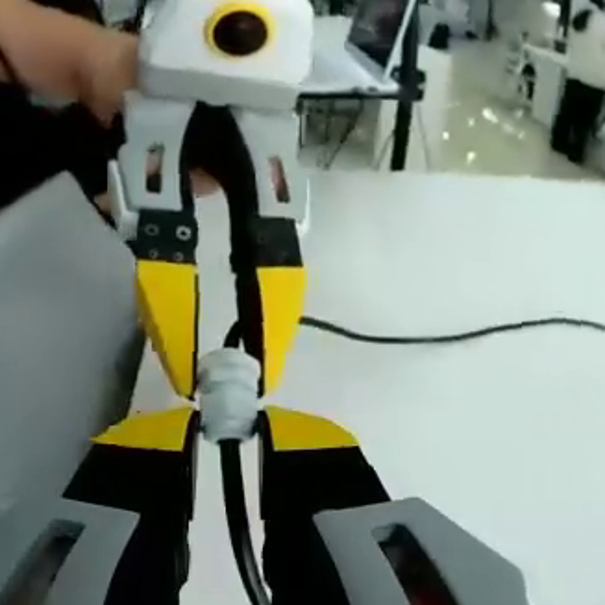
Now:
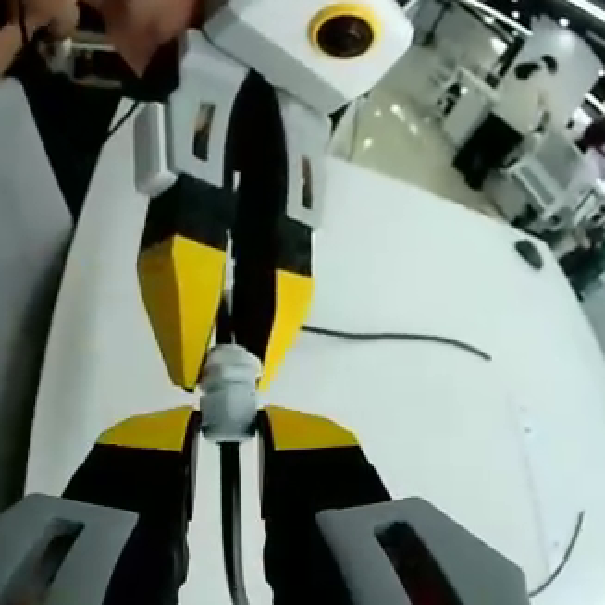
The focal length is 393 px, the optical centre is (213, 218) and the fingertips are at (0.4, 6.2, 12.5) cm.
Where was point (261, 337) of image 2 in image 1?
[257, 337]
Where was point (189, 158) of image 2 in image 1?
[144, 194]
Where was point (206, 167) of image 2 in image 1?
[161, 197]
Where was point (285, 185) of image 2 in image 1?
[255, 189]
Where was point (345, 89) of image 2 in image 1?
[276, 79]
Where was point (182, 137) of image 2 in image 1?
[135, 180]
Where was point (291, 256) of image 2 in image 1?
[273, 252]
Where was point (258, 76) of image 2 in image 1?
[203, 104]
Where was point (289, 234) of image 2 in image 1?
[267, 232]
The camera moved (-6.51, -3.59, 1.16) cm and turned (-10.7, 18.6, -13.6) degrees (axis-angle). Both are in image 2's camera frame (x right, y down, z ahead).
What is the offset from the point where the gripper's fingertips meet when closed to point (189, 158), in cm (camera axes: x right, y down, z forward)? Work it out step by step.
In image 1: (144, 194)
Lens distortion: small
Without the rotation = (144, 194) rotated by (10.7, -18.6, 13.6) degrees = (14, 76)
Shift in x = 14 - 189 = -175 px
Pixels from centre = 14 - 213 = -199 px
Depth = (focal length · move right - pixels from centre · move ahead) / shift = (393 · (-6.51) - (-199) · 1.16) / (-175) = (-2558.43 - (-230.84)) / (-175) = -2327.59 / (-175) = 13.3 cm
Right of the camera = (x - centre x) · depth / focal length = (189 - 213) · 13.3 / 393 = -0.8 cm
Down from the camera = (y - centre y) · depth / focal length = (158 - 218) · 13.3 / 393 = -2.0 cm
From the fingertips = (right, down, depth) - fingertips = (-0.8, -2.0, 13.3) - (0.4, 6.2, 12.5) = (-1.2, -8.2, 0.8) cm
If I closed now, would that point be between the fingertips? no
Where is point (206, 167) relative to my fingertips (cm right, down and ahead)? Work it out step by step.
In image 1: (161, 197)
Lens distortion: small
Without the rotation = (161, 197) rotated by (10.7, -18.6, 13.6) degrees = (34, 86)
Shift in x = 34 - 206 = -172 px
Pixels from centre = 34 - 213 = -179 px
Depth = (focal length · move right - pixels from centre · move ahead) / shift = (393 · (-6.51) - (-179) · 1.16) / (-172) = (-2558.43 - (-207.64)) / (-172) = -2350.79 / (-172) = 13.7 cm
Right of the camera = (x - centre x) · depth / focal length = (206 - 213) · 13.7 / 393 = -0.2 cm
Down from the camera = (y - centre y) · depth / focal length = (167 - 218) · 13.7 / 393 = -1.8 cm
From the fingertips = (right, down, depth) - fingertips = (-0.2, -1.8, 13.7) - (0.4, 6.2, 12.5) = (-0.6, -8.0, 1.2) cm
If I closed now, would that point be between the fingertips? no
